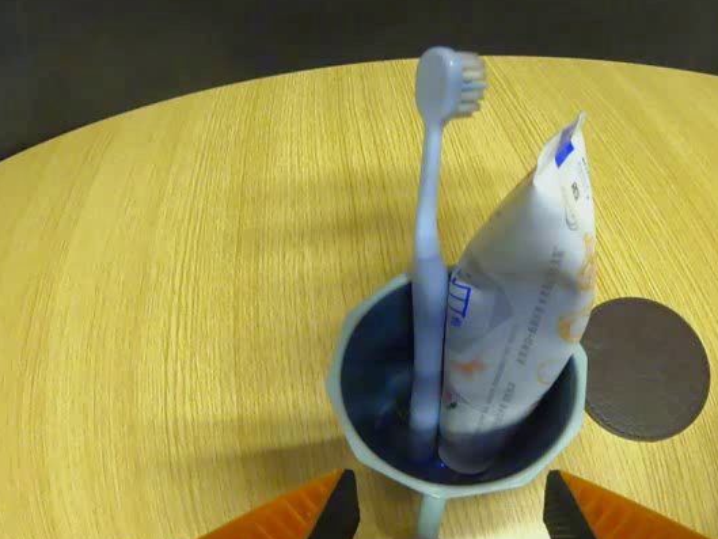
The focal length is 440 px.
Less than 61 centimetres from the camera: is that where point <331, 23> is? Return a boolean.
true
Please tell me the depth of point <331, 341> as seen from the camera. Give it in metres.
0.266 metres
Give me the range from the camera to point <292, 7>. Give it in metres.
0.306 metres
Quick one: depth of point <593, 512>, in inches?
3.7 inches
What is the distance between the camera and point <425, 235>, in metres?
0.144 metres
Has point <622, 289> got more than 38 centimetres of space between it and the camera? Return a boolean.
false
